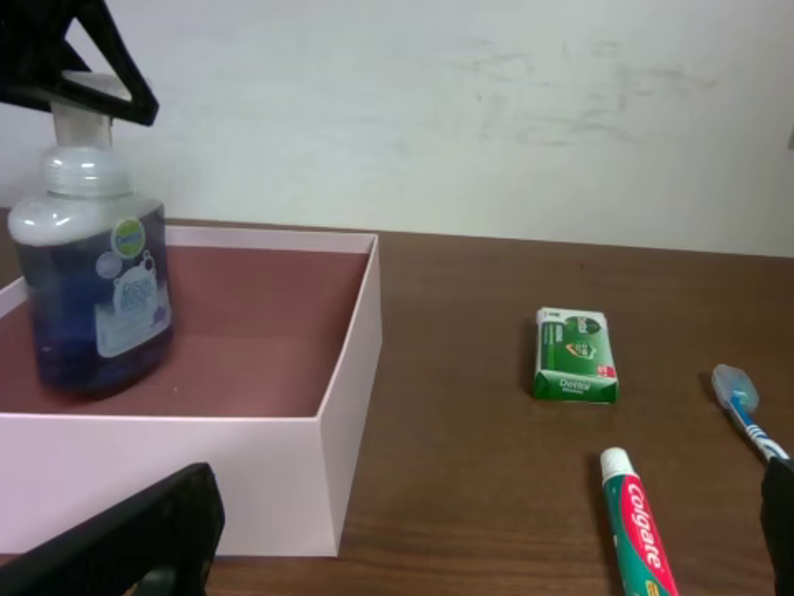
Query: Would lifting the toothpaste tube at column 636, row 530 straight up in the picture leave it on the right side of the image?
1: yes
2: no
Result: 1: yes
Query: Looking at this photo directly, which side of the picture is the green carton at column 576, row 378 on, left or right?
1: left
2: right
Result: 2: right
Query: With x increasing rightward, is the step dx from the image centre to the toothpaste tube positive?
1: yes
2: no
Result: 1: yes
